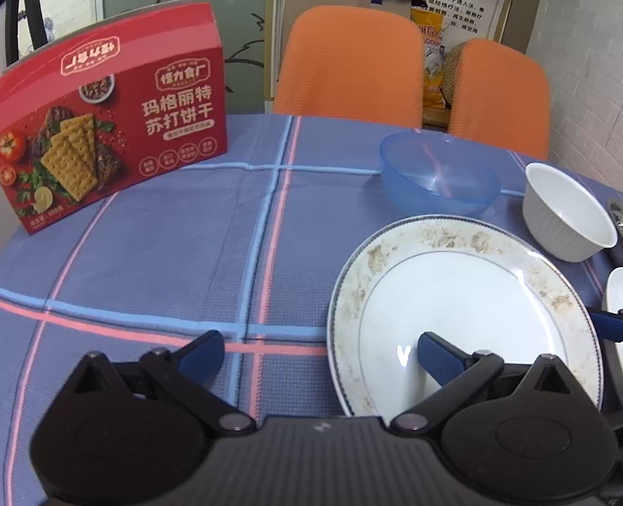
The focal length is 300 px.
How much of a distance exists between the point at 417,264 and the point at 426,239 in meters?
0.019

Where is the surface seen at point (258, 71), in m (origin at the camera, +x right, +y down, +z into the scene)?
(-0.235, -0.775, 1.109)

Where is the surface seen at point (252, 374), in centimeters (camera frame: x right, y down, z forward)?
(-3.0, 6.0, 14.0)

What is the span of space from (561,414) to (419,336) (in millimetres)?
107

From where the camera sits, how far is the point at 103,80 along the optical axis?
0.534 feet

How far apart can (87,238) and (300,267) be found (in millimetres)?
177

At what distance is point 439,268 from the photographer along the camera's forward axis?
0.176 m

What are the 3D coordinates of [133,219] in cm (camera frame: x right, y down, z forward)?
(-14.2, -2.7, 21.0)

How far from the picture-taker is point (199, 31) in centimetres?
19.1

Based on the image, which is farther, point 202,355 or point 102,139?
point 102,139

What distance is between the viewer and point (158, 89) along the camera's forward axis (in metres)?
0.197

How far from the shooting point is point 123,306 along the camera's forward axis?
0.160 m

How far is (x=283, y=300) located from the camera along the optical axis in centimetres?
17.1

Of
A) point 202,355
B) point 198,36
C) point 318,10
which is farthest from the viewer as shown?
point 318,10

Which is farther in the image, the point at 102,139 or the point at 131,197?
the point at 131,197

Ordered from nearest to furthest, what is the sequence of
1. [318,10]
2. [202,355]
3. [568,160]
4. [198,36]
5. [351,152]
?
[202,355]
[198,36]
[351,152]
[318,10]
[568,160]

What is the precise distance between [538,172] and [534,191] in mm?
59

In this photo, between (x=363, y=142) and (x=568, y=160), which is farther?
(x=568, y=160)

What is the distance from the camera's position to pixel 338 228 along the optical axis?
214mm

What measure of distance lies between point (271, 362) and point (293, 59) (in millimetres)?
724

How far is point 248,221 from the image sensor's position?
0.214 m

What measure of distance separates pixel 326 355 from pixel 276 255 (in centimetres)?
7.4

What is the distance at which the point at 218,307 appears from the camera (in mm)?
165
